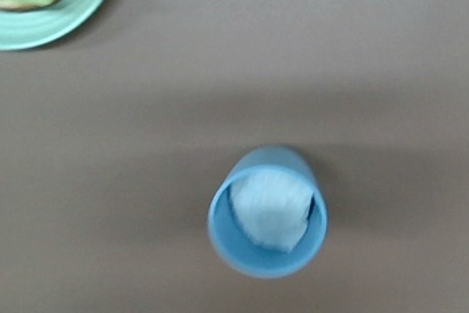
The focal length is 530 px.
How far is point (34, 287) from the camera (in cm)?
48.5
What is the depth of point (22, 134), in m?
0.441
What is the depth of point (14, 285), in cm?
48.4
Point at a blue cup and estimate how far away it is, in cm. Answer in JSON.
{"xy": [261, 261], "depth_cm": 38.8}
